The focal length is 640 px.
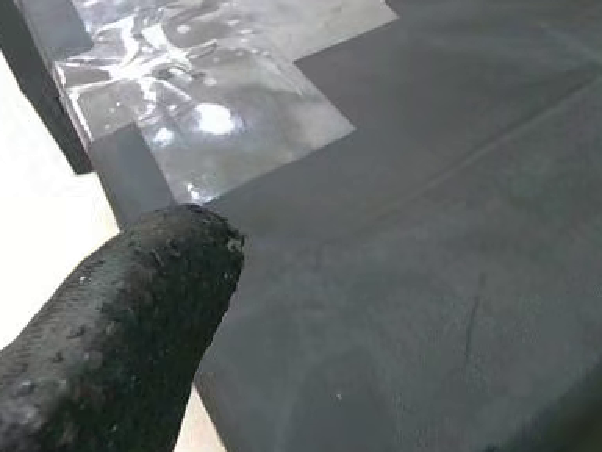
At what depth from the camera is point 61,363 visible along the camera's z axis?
0.065 m

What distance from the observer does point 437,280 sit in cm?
16.5

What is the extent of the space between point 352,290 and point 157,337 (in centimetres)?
9.6

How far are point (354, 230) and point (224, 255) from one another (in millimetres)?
86

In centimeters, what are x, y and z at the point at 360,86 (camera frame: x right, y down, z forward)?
(2.1, -5.0, 22.3)

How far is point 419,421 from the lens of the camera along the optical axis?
0.142 m

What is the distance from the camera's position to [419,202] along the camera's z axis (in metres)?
0.184

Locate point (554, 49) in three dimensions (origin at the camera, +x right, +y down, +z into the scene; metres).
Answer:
(0.091, -0.064, 0.218)

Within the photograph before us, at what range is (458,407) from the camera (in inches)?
5.65

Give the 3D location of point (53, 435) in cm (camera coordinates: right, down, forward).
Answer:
(-2.2, 1.9, 6.1)

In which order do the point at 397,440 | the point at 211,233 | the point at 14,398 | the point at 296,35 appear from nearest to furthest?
the point at 14,398 → the point at 211,233 → the point at 397,440 → the point at 296,35

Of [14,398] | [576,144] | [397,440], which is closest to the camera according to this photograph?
[14,398]

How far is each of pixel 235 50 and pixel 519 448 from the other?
17.8cm

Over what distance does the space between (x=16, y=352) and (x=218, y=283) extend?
0.113 feet

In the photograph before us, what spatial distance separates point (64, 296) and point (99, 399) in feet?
0.044

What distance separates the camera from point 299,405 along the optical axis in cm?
15.0

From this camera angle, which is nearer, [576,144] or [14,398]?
[14,398]

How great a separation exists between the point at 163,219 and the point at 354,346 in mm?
80

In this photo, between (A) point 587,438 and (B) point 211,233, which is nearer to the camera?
(B) point 211,233

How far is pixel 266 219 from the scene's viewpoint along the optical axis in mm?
191

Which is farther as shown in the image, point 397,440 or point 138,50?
point 138,50

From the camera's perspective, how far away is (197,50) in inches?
10.05

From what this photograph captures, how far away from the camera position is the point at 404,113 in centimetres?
21.0
